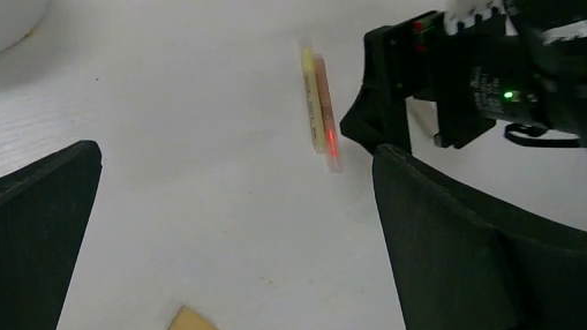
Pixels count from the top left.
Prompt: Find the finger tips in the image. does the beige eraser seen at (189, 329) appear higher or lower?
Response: lower

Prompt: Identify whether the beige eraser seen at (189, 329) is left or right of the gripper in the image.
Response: left

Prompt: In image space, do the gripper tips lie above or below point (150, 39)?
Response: below

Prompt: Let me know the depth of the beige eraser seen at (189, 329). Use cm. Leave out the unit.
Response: 32.3

